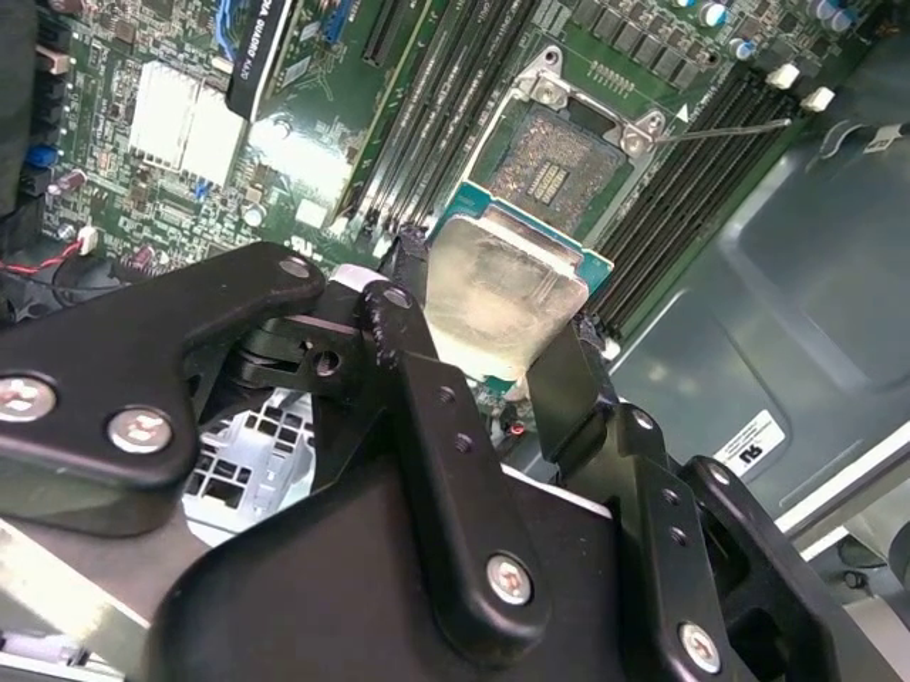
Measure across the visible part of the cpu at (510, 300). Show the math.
Actual size ~ 4.0 cm
Opposite edges: (429, 254), (560, 329)
Apparent size = sqrt((560 - 429)**2 + (329 - 254)**2) = 151 px
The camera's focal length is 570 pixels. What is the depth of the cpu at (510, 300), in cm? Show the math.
Depth = focal length * actual size / apparent size = 570 * 4.0 / 151 = 15.1 cm
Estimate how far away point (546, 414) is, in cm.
14.1
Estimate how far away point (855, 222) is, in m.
0.22
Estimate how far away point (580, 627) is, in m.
0.07
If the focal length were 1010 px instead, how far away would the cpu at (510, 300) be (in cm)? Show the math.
Depth = focal length * actual size / apparent size = 1010 * 4.0 / 151 = 26.8 cm
